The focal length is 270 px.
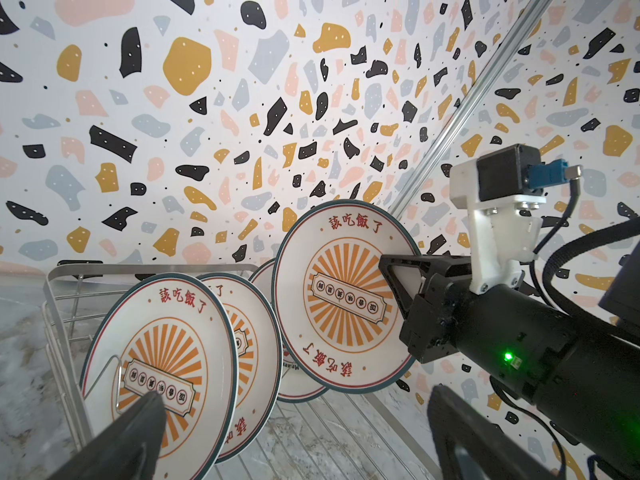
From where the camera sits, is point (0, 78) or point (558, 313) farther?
point (0, 78)

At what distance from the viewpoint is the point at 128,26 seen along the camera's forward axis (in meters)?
0.296

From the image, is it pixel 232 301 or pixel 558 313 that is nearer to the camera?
pixel 558 313

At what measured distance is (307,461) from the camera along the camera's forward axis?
35.8 cm

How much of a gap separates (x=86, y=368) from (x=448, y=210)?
0.799 metres

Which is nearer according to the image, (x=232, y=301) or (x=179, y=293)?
(x=179, y=293)

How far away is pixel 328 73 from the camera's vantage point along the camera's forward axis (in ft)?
1.583

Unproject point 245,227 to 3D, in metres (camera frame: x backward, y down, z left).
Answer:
(-0.543, -0.023, 0.157)

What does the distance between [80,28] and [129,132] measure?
0.104 meters

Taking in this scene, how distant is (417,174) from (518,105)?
257mm

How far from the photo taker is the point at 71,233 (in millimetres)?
356

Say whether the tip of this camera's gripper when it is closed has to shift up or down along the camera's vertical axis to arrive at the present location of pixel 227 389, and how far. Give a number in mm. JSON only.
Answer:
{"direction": "down", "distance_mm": 56}

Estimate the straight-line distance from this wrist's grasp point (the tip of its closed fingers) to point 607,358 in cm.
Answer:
16.7

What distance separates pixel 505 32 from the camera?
71.3cm

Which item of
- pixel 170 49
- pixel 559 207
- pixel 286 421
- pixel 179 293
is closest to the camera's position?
pixel 179 293

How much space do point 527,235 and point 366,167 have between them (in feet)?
1.671

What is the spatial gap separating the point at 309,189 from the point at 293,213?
0.060 meters

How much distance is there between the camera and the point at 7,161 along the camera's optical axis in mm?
282

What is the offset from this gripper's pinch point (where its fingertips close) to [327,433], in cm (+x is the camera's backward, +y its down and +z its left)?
(-32.6, 23.2, -2.0)

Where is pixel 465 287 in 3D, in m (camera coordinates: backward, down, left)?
(-0.200, 0.032, -0.102)

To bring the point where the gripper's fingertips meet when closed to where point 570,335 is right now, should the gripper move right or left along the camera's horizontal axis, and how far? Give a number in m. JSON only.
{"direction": "right", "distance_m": 0.149}

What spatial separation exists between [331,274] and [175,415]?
197mm

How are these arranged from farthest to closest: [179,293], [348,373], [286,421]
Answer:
[286,421] → [348,373] → [179,293]

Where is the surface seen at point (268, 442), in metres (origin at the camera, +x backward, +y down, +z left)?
(-0.347, 0.256, 0.071)

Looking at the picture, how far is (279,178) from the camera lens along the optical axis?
20.99 inches

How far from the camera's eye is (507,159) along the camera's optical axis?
0.608 feet

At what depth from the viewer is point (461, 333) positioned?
0.200 meters
